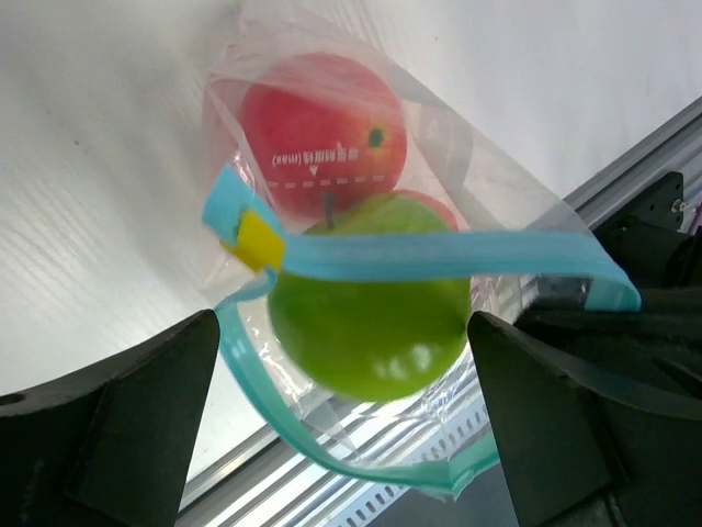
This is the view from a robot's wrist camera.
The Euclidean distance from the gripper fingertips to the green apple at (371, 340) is 1.4 cm.
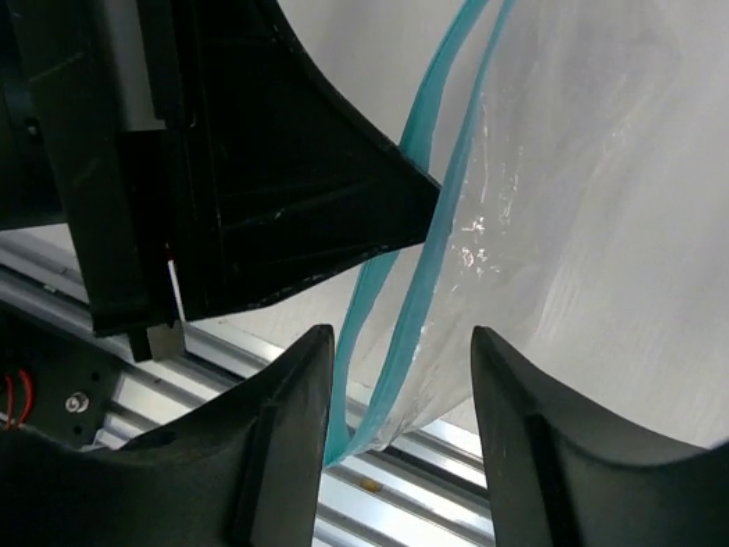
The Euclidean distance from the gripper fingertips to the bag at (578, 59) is 23.9 cm.
